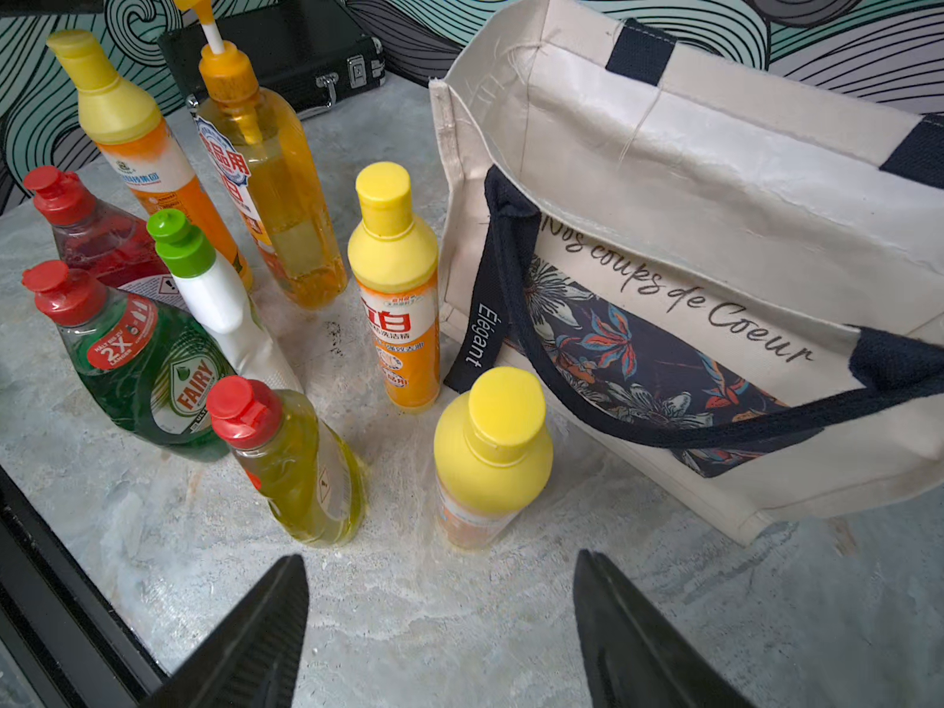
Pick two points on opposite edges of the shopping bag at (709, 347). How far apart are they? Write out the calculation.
True size: about 33.9 cm
Opposite edges: (709, 54), (709, 522)
Size in pixels = 522 - 54 = 468 px
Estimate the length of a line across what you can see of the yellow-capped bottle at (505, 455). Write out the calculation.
True size: about 4.9 cm
Opposite edges: (435, 461), (553, 452)
Size in pixels = sqrt((553 - 435)^2 + (461 - 452)^2) = 118 px
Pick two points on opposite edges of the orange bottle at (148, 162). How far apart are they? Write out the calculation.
True size: about 5.0 cm
Opposite edges: (125, 181), (176, 142)
Size in pixels = sqrt((176 - 125)^2 + (181 - 142)^2) = 64 px
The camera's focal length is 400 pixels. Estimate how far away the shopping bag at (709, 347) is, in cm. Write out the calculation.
Distance = focal length * true size / size in pixels = 400 * 33.9 / 468 = 29.0 cm
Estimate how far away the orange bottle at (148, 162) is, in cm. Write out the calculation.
Distance = focal length * true size / size in pixels = 400 * 5.0 / 64 = 31.2 cm
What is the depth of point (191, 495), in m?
0.361
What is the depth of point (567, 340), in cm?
31.8
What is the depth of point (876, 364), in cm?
15.9
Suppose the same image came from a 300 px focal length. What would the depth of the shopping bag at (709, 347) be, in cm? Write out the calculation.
Distance = focal length * true size / size in pixels = 300 * 33.9 / 468 = 21.7 cm
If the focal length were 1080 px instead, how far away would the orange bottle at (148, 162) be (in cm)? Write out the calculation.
Distance = focal length * true size / size in pixels = 1080 * 5.0 / 64 = 84.4 cm
